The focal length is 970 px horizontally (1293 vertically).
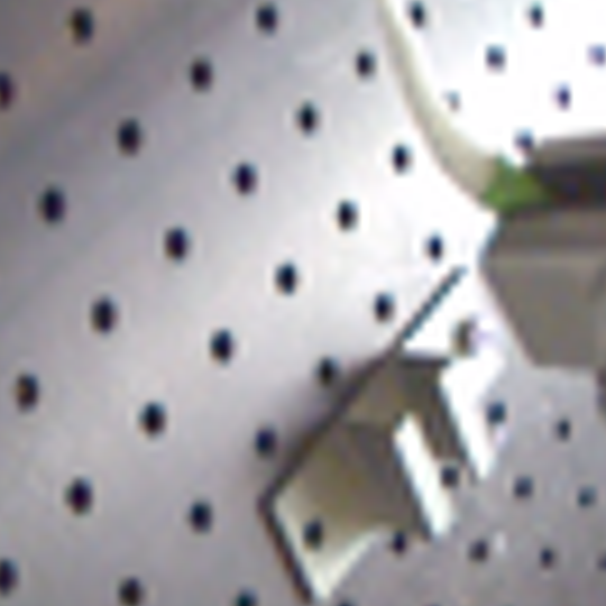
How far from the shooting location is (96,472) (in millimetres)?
241

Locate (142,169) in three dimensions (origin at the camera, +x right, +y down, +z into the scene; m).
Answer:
(-0.041, -0.026, 0.246)

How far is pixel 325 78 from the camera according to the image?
27.7 cm

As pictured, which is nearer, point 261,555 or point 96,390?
point 96,390

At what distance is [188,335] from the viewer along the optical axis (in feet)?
0.835

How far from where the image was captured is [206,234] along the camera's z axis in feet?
0.843

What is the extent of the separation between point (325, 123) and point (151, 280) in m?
0.064

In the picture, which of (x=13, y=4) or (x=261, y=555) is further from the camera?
(x=261, y=555)

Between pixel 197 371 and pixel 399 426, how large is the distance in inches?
2.18

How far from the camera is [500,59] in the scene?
32.0 cm

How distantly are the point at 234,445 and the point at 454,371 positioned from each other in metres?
0.063

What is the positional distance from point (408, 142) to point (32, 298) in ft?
0.405

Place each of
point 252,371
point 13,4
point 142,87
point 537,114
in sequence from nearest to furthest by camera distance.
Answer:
point 13,4 → point 142,87 → point 252,371 → point 537,114

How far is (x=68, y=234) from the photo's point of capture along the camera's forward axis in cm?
23.5

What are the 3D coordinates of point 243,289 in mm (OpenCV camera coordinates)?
(-16, -3, 263)

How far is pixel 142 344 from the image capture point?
0.247 m

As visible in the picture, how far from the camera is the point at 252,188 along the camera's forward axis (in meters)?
0.266

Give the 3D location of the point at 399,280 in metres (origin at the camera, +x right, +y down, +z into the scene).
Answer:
(0.029, -0.005, 0.294)

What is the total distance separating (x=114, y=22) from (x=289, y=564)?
0.123 meters

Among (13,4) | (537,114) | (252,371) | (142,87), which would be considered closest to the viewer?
(13,4)

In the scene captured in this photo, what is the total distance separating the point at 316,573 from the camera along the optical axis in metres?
0.274

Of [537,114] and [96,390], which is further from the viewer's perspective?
[537,114]

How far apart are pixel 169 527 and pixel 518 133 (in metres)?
0.157
